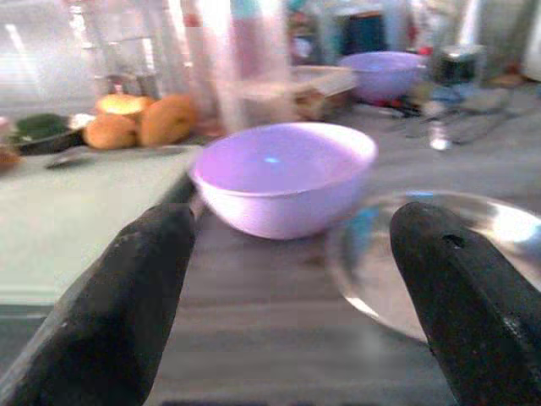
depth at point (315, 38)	652 mm
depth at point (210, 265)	249 mm
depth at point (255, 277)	233 mm
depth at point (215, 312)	211 mm
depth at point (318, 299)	210 mm
